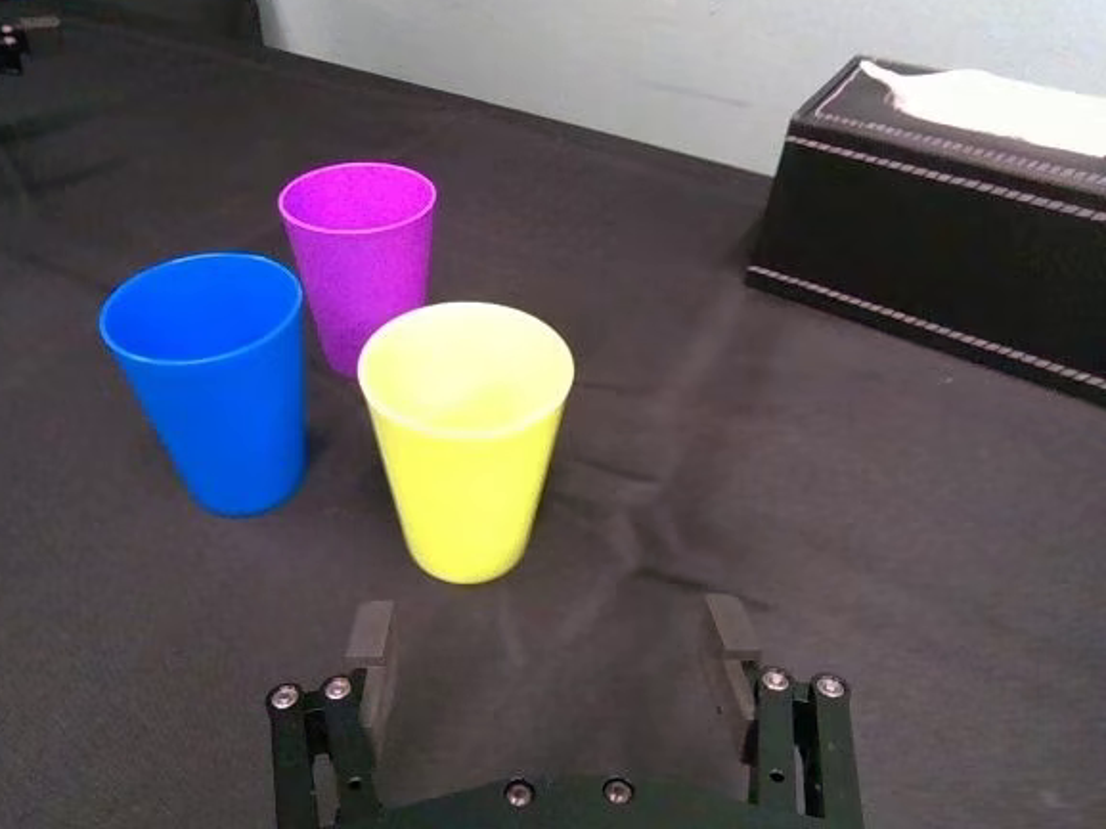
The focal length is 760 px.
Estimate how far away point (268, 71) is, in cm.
65.7
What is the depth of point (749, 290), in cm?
41.7
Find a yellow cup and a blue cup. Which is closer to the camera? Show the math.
Yellow cup: pixel (465, 437), depth ≈ 20.2 cm
Blue cup: pixel (211, 380), depth ≈ 22.9 cm
Comparison: 20.2 < 22.9
Closer to the camera: yellow cup
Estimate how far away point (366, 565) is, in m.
0.269
